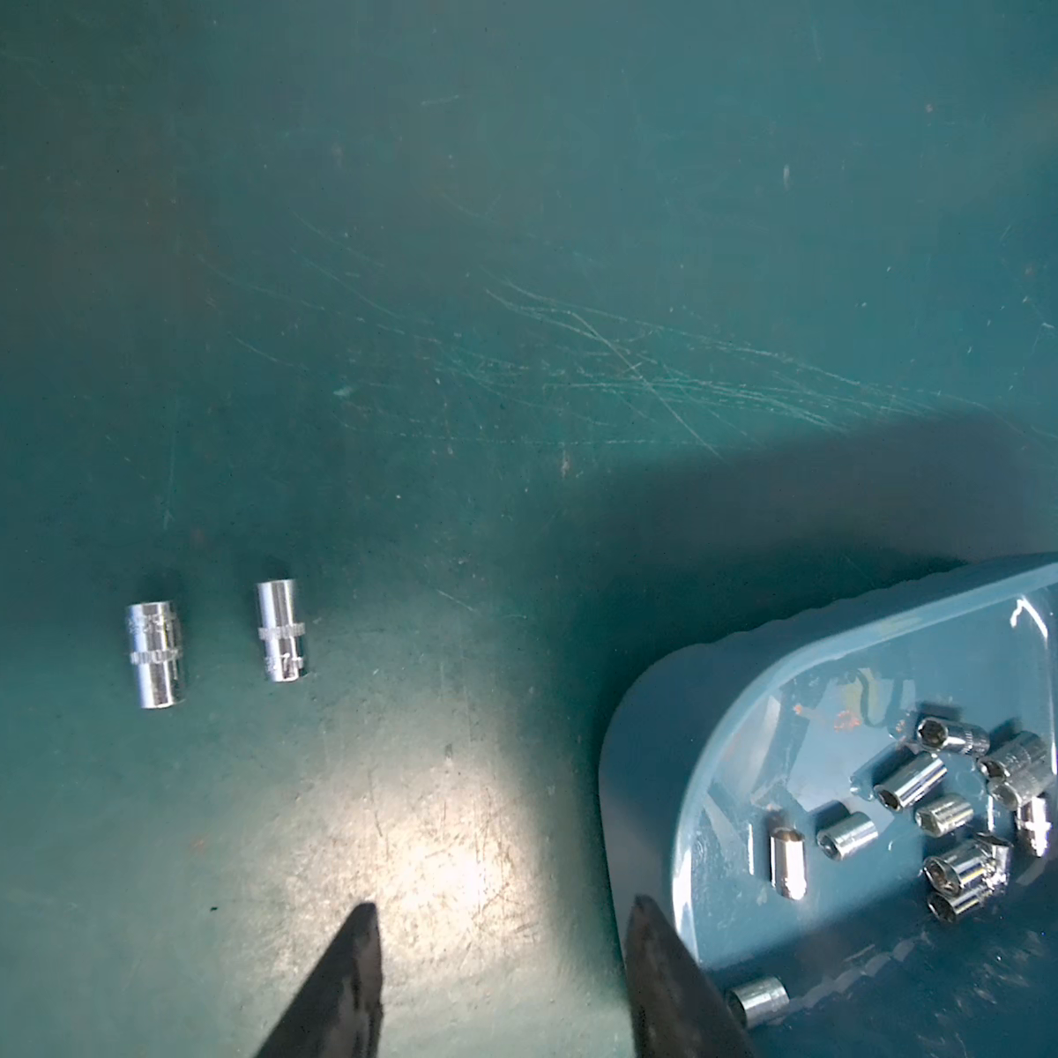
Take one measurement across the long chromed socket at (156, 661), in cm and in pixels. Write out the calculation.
True size ~ 2.5 cm
Edge pixels: (152, 603), (160, 708)
Size in pixels = sqrt((160 - 152)**2 + (708 - 603)**2) = 105 px
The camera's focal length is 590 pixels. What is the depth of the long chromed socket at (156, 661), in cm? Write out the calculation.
Depth = focal length * true size / size in pixels = 590 * 2.5 / 105 = 14.0 cm
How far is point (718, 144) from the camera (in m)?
0.197
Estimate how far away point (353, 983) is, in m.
0.074
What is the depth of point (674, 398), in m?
0.198
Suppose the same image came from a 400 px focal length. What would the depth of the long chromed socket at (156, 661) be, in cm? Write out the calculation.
Depth = focal length * true size / size in pixels = 400 * 2.5 / 105 = 9.5 cm
